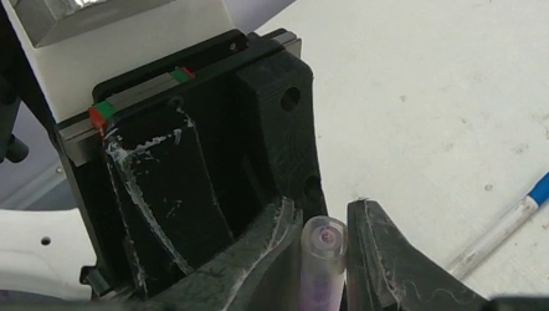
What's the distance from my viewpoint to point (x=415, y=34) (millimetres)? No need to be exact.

About 600 millimetres.

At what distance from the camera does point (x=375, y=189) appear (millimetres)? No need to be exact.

About 528 millimetres.

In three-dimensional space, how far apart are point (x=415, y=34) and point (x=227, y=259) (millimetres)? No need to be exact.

About 553 millimetres.

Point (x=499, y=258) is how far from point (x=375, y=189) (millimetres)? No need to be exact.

About 135 millimetres.

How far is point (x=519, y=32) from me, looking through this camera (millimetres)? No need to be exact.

About 545 millimetres.

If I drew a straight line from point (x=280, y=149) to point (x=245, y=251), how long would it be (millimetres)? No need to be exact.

About 67 millimetres.

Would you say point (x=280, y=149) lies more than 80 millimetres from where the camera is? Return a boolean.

True

